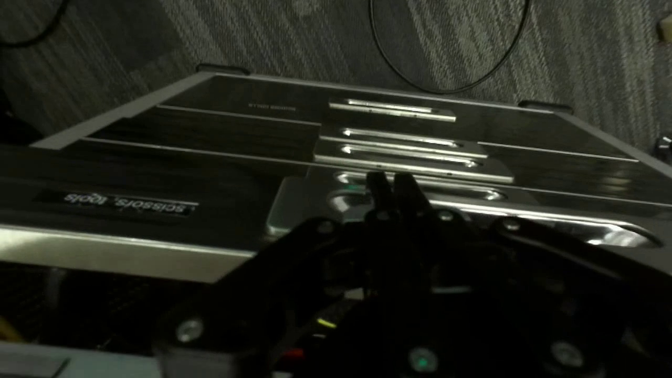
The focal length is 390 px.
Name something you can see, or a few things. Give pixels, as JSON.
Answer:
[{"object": "recessed handle", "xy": [620, 236]}, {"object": "label", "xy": [128, 204]}]

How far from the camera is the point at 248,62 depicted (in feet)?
3.320
